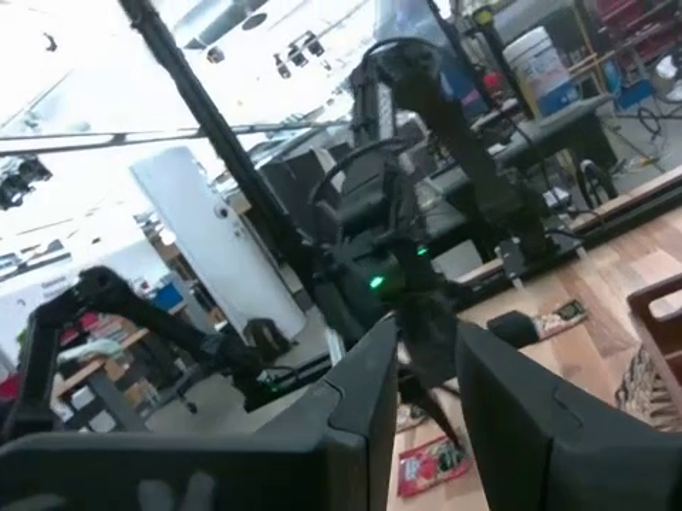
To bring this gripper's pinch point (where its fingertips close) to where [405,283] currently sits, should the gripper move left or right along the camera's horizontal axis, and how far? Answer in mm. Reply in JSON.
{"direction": "right", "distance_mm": 39}

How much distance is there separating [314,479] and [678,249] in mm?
654

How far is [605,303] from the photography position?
528 millimetres

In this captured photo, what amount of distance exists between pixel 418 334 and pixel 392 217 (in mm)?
110

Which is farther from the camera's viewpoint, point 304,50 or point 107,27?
point 304,50

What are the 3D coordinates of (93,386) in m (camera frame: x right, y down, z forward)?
(-1.777, 0.949, 3.464)

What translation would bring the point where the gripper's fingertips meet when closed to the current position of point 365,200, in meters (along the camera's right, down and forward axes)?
(0.005, -0.072, 0.339)

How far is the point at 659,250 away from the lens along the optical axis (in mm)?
560

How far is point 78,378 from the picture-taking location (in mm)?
3302

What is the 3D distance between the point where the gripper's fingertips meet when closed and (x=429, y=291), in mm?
333

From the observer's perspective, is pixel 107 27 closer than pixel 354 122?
No

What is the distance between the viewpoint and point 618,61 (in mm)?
4365

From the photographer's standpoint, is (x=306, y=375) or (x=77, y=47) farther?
(x=77, y=47)

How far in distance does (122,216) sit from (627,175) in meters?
4.702

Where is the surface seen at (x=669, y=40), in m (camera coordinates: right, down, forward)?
(3.230, -2.119, 4.232)

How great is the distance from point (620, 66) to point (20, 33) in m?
5.077

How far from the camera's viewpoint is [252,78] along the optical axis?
459.2 centimetres

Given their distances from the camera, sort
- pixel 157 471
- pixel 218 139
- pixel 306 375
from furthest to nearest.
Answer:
pixel 306 375 → pixel 218 139 → pixel 157 471

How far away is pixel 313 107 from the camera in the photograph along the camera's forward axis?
4765 mm

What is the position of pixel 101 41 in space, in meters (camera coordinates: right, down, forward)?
(-1.789, -1.607, 3.618)

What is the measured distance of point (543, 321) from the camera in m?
0.571

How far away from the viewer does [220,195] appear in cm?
447.0

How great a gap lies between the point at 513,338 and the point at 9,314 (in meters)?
5.434

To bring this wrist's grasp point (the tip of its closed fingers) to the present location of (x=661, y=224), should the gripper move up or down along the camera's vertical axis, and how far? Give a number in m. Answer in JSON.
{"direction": "up", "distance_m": 0.063}

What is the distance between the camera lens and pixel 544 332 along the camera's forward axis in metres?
0.546

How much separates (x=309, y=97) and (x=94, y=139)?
200.9cm

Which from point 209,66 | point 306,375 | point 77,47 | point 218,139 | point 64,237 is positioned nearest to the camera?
point 218,139
